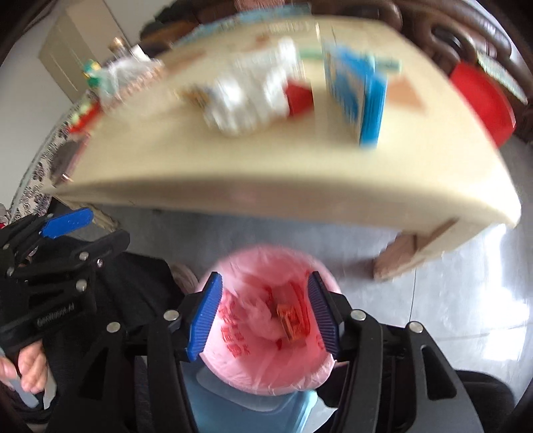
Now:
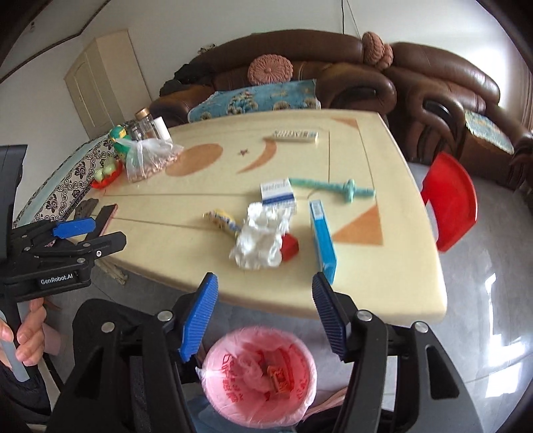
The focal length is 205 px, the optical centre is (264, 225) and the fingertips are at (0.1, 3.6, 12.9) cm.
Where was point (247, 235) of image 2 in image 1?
[231, 81]
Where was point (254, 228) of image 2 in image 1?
[241, 71]
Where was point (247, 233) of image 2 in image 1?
[231, 78]
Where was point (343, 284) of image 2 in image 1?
[389, 149]
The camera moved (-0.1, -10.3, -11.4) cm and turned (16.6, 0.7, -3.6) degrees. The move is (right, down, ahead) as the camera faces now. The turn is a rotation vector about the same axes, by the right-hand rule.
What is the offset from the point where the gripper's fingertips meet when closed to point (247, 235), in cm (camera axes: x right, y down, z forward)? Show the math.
Match in image 1: (231, 81)
Lens distortion: too large to triangulate
Depth by eye ≈ 30.6 cm
Right of the camera = (x - centre x) · depth / focal length = (247 - 264) · 30.6 / 205 = -2.5 cm
Down from the camera = (y - centre y) · depth / focal length = (235 - 225) · 30.6 / 205 = 1.5 cm
From the fingertips = (right, down, depth) - fingertips = (-2.5, 1.5, 30.6) - (0.1, 3.6, 12.9) = (-2.6, -2.1, 17.7) cm
Between the fingers? no
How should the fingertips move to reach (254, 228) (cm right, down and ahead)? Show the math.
Match in image 1: (241, 71)
Lens distortion: too large to triangulate
Depth by eye ≈ 29.4 cm
Right of the camera = (x - centre x) · depth / focal length = (254 - 264) · 29.4 / 205 = -1.4 cm
Down from the camera = (y - centre y) · depth / focal length = (228 - 225) · 29.4 / 205 = 0.4 cm
From the fingertips = (right, down, depth) - fingertips = (-1.4, 0.4, 29.4) - (0.1, 3.6, 12.9) = (-1.5, -3.2, 16.5) cm
Between the fingers? no
